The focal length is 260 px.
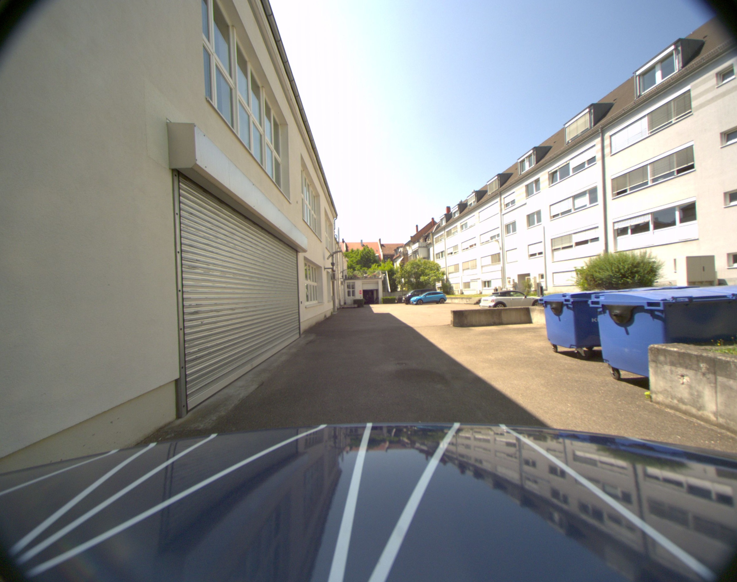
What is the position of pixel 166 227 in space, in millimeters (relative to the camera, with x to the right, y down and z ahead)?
(-2564, -833, 3260)

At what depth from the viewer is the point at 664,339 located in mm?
3125

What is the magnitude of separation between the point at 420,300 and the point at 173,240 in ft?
92.7

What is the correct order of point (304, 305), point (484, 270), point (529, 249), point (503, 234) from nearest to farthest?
point (304, 305) → point (529, 249) → point (503, 234) → point (484, 270)

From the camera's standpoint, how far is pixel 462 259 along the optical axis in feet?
131

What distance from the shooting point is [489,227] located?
107 ft

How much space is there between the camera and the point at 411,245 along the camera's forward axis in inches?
2622

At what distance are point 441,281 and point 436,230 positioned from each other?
10.2 metres

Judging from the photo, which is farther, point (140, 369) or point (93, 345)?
point (140, 369)

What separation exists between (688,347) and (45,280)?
253 inches

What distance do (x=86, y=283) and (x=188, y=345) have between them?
58.5 inches

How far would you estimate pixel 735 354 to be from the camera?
10.1 feet

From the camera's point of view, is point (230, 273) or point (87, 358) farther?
point (230, 273)

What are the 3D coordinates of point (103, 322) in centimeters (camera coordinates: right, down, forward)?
(-252, 27, 244)

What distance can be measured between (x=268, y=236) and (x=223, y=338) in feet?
9.68

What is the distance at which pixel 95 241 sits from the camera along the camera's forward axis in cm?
241

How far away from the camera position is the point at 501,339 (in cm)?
810

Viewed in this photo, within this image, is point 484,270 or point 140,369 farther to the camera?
point 484,270

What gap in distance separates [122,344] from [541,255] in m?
29.6

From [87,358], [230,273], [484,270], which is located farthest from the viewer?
[484,270]

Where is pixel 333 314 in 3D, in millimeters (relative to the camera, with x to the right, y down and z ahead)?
(-2774, 1547, 19645)

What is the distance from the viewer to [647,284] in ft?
42.5

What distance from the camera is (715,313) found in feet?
10.00
